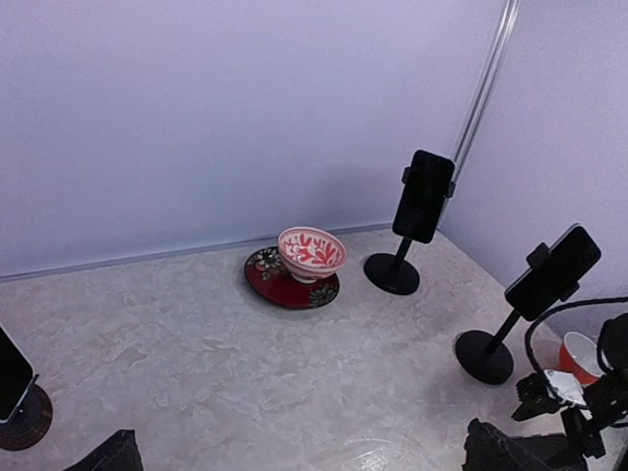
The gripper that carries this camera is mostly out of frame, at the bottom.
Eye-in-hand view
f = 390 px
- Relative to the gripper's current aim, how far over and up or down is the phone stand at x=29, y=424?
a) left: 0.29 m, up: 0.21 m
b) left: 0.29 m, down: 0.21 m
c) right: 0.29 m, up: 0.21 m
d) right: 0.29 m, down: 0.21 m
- b
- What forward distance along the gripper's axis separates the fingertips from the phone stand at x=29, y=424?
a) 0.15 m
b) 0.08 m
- a
